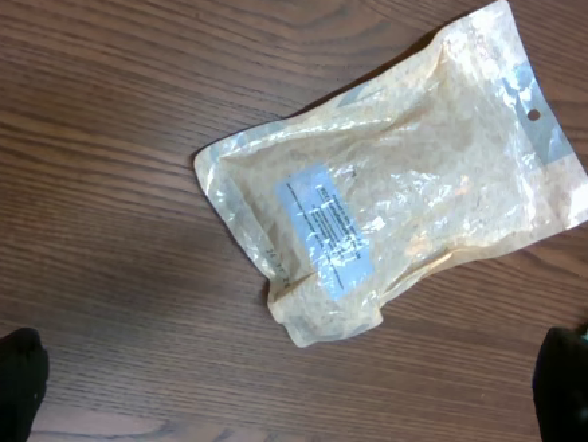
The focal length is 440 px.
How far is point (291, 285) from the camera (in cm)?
26.1
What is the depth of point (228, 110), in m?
0.268
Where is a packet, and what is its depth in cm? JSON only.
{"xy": [388, 187], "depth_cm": 26.2}
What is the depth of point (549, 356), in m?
0.085
